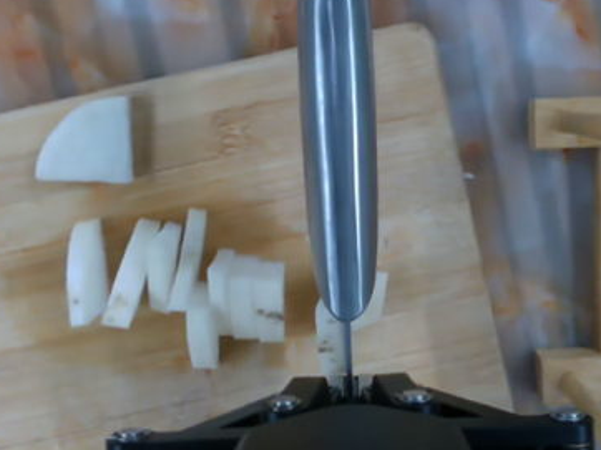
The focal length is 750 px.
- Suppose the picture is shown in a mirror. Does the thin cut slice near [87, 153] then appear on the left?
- no
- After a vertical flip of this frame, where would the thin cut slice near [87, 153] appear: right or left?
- left
